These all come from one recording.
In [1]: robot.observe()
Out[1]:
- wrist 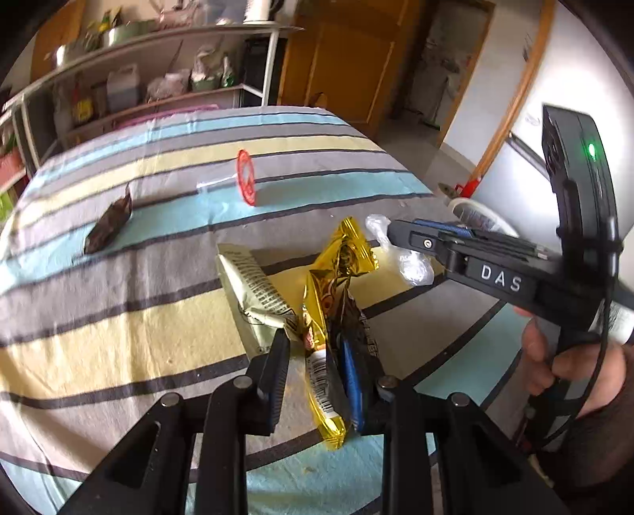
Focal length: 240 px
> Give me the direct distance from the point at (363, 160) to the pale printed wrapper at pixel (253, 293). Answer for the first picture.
240mm
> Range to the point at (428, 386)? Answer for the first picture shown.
127mm
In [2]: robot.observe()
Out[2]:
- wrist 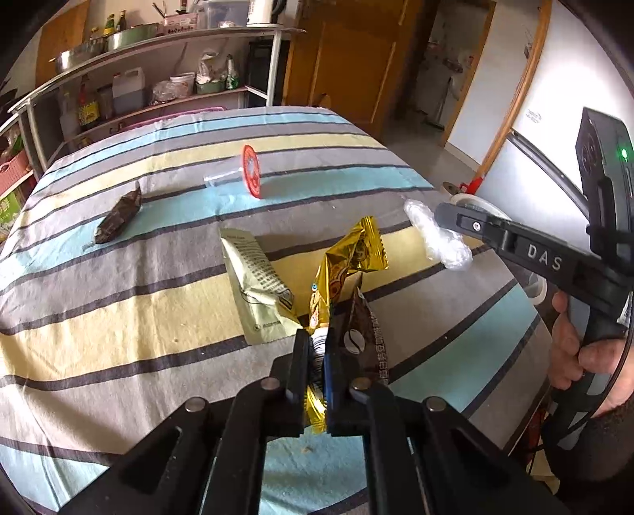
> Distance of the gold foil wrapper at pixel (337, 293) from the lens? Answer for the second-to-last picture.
122mm
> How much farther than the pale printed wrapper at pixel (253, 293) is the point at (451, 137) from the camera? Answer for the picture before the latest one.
1807mm
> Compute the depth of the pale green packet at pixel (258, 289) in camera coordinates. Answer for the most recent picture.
138mm
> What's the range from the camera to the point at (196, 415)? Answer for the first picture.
62mm
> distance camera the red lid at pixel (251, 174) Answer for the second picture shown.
182mm
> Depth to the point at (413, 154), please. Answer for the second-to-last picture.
1747mm
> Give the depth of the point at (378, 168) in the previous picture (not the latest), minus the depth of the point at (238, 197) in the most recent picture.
79mm
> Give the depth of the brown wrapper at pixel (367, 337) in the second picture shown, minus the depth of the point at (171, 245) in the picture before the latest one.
-27mm
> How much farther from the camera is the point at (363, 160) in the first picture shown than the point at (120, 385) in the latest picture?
193mm
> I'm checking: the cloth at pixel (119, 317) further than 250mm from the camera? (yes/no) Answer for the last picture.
No
